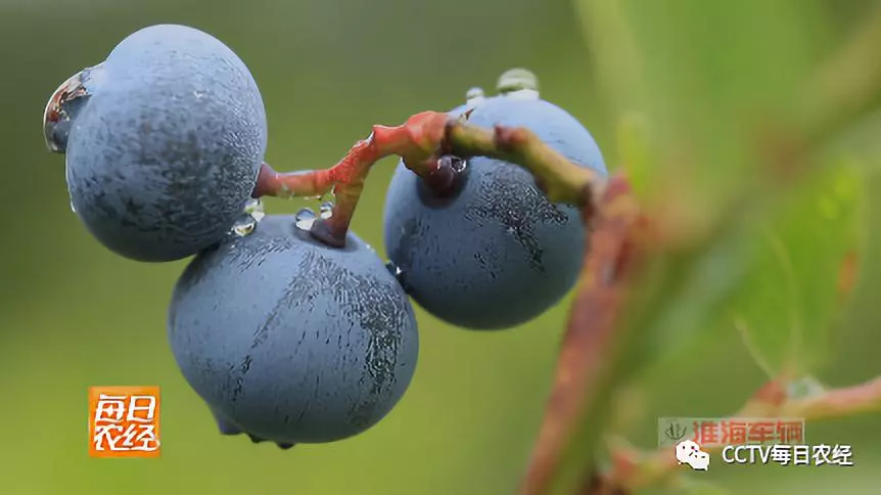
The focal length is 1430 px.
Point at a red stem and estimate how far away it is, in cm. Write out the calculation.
Position in the image: (357, 169)
Endpoints: (254, 195), (445, 134)
Apparent size = sqrt((445 - 254)**2 + (195 - 134)**2) = 201 px
Physical size ~ 1.3 cm
Distance = focal length * physical size / apparent size = 1430 * 1.3 / 201 = 9.2 cm
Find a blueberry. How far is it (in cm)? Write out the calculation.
Position in the image: (293, 334)
Endpoints: (173, 296), (412, 371)
Apparent size = sqrt((412 - 173)**2 + (371 - 296)**2) = 250 px
Physical size ~ 1.6 cm
Distance = focal length * physical size / apparent size = 1430 * 1.6 / 250 = 9.2 cm
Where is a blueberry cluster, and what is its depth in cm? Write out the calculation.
Position in the image: (277, 275)
Endpoints: (48, 144), (547, 308)
Apparent size = sqrt((547 - 48)**2 + (308 - 144)**2) = 525 px
Physical size ~ 3.4 cm
Distance = focal length * physical size / apparent size = 1430 * 3.4 / 525 = 9.3 cm
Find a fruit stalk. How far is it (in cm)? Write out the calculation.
Position in the image: (428, 164)
Endpoints: (257, 182), (594, 173)
Apparent size = sqrt((594 - 257)**2 + (182 - 173)**2) = 337 px
Physical size ~ 2.1 cm
Distance = focal length * physical size / apparent size = 1430 * 2.1 / 337 = 8.9 cm
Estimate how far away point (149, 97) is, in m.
0.088
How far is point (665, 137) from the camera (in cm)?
5.3
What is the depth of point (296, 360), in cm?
9.0
